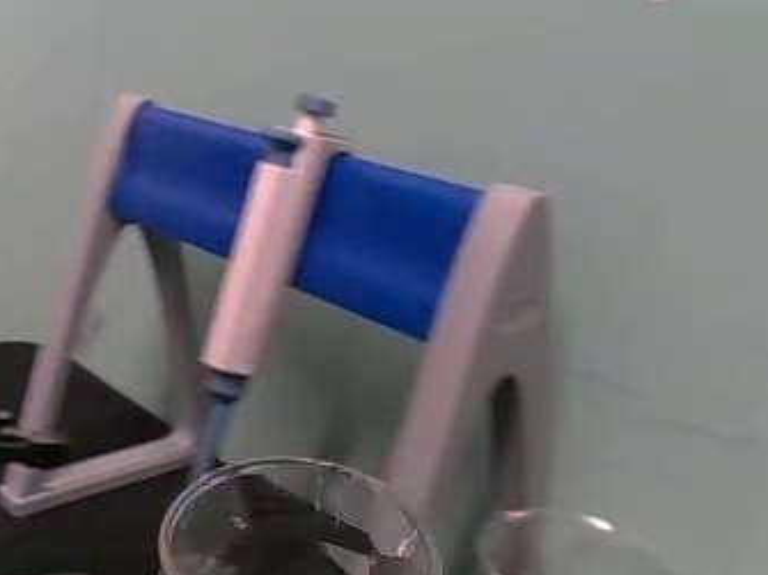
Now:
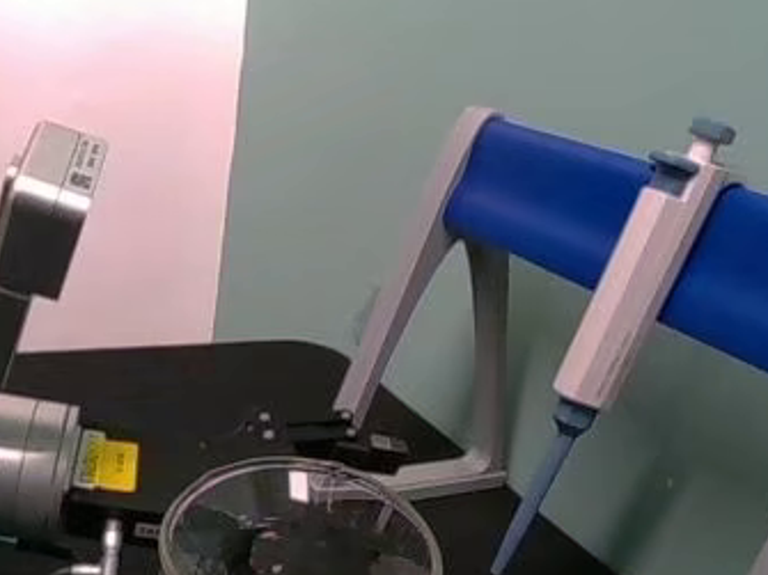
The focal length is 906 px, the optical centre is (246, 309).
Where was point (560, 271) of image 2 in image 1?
[208, 246]
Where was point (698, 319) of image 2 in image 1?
[326, 281]
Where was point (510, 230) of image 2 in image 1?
[165, 211]
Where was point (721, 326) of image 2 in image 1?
[340, 284]
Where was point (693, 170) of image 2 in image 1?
[297, 142]
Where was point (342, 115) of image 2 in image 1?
[28, 108]
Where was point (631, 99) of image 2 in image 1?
[275, 78]
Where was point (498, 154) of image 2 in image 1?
[152, 139]
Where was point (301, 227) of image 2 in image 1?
[3, 225]
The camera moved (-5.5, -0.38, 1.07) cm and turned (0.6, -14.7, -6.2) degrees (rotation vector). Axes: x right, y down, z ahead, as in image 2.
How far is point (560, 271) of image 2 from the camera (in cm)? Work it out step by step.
Same point in image 1: (208, 246)
Lens distortion: small
Corrected for the turn = (208, 246) rotated by (-0.6, 14.7, 6.2) degrees = (450, 263)
Shift in x = 450 - 560 = -110 px
Pixels from centre = 450 - 246 = 204 px
Depth = (focal length · move right - pixels from centre · move ahead) / shift = (906 · (-5.5) - 204 · 1.07) / (-110) = (-4983 - 218.28) / (-110) = -5201.28 / (-110) = 47.3 cm
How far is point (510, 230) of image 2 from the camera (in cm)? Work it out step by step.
Same point in image 1: (165, 211)
Lens distortion: small
Corrected for the turn = (165, 211) rotated by (-0.6, 14.7, 6.2) degrees = (409, 224)
Shift in x = 409 - 510 = -101 px
Pixels from centre = 409 - 246 = 163 px
Depth = (focal length · move right - pixels from centre · move ahead) / shift = (906 · (-5.5) - 163 · 1.07) / (-101) = (-4983 - 174.41) / (-101) = -5157.41 / (-101) = 51.1 cm
